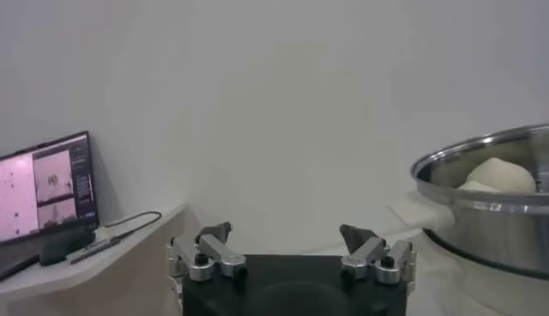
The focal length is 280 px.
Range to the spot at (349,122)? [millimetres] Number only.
671

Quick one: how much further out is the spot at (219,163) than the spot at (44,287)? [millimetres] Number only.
321

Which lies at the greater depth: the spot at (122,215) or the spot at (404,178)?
spot at (122,215)

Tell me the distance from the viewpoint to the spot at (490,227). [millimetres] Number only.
254

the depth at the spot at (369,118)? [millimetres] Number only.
664

